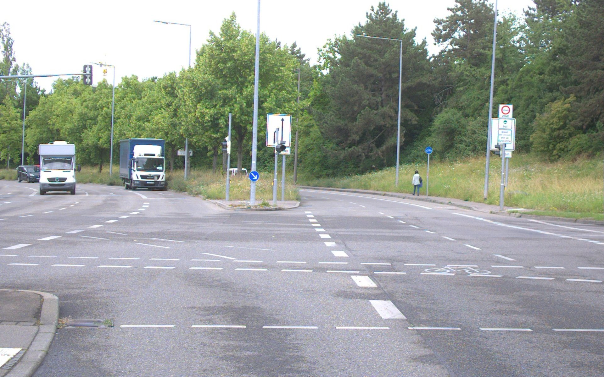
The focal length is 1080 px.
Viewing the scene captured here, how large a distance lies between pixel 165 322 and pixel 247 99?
50.7 metres

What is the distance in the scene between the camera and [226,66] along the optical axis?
6299 cm

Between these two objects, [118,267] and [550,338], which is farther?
[118,267]

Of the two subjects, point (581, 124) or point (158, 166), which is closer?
point (581, 124)

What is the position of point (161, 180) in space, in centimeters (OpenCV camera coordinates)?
(-989, -30, 7685)

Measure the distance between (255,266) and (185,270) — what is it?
1321 millimetres

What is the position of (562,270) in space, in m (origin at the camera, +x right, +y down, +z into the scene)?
(4.22, 1.37, 17.33)

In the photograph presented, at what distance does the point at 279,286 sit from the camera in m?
13.9

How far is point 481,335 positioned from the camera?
9949 millimetres

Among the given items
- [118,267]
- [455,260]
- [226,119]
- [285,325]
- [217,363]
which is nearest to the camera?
[217,363]

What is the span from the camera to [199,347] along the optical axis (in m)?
9.21

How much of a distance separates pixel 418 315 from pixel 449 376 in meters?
3.23

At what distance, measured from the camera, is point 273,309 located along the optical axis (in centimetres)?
1168

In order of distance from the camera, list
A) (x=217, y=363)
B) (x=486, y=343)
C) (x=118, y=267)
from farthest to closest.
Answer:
1. (x=118, y=267)
2. (x=486, y=343)
3. (x=217, y=363)

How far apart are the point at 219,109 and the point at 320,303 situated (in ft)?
160

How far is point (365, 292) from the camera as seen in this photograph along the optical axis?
44.0ft

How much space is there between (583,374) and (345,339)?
88.6 inches

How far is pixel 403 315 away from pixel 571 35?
229ft

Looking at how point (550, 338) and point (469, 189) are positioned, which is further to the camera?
point (469, 189)

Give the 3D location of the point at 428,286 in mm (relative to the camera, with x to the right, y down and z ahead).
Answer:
(1685, 1333, 14136)

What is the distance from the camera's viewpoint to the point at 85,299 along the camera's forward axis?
12173mm

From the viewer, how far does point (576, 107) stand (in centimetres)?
7015

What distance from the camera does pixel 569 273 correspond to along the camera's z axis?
16653 millimetres
